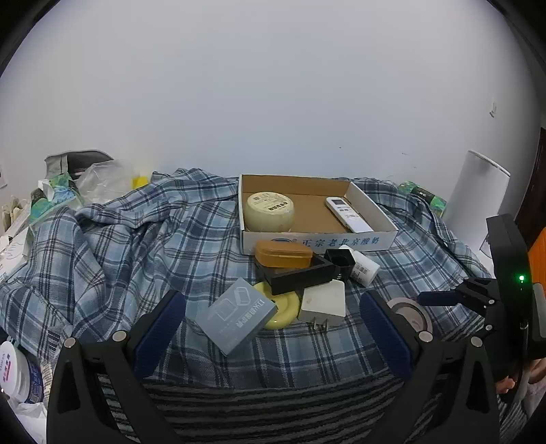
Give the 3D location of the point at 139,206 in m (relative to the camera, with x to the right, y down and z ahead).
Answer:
(-0.221, -0.040, 0.294)

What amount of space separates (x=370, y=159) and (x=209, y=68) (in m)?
0.475

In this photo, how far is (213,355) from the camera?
159 mm

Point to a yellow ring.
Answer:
(283, 313)

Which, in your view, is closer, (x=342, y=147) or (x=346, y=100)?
(x=346, y=100)

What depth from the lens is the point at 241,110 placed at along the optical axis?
15.40 inches

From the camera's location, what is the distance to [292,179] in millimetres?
407

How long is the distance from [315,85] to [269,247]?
39.2cm

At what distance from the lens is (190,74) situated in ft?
1.030

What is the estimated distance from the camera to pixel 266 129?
43.0 centimetres

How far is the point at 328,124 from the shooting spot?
448 millimetres

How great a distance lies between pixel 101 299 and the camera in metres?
0.161

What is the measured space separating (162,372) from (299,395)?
116mm

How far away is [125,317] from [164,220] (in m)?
0.176

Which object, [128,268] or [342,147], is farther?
[342,147]

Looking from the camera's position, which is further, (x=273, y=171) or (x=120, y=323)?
(x=273, y=171)

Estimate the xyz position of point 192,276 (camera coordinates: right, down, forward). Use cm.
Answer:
(-9.7, 5.5, 23.5)

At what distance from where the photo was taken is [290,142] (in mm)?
459
